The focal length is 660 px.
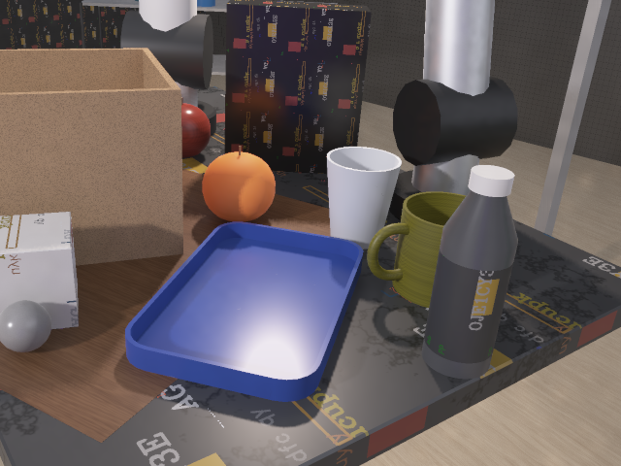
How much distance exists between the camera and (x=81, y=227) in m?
0.623

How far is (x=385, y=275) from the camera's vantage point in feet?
2.024

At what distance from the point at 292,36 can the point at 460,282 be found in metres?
0.465

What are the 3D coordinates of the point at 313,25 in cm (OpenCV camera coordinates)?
(0.4, -25.9, 82.8)

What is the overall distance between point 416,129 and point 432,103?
41 mm

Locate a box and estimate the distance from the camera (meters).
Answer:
[294,81], 0.858 meters

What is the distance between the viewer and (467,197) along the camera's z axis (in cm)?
48.6

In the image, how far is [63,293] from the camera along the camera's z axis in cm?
52.8

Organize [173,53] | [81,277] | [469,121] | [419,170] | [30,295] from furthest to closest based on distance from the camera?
1. [173,53]
2. [419,170]
3. [469,121]
4. [81,277]
5. [30,295]

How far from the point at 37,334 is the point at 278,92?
1.579ft

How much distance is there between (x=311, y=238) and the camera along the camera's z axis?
27.24 inches

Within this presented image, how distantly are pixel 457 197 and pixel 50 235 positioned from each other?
0.377 meters

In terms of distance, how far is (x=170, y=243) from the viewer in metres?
0.664

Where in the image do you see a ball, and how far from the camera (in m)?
[23,326], 0.489 m

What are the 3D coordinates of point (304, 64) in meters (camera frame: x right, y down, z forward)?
(-0.008, -0.216, 0.849)

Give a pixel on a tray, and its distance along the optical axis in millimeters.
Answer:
[249,312], 580 millimeters

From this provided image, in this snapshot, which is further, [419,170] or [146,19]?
[146,19]

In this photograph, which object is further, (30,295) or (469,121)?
(469,121)

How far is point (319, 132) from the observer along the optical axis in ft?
2.914

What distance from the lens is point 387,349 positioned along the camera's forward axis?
550 millimetres
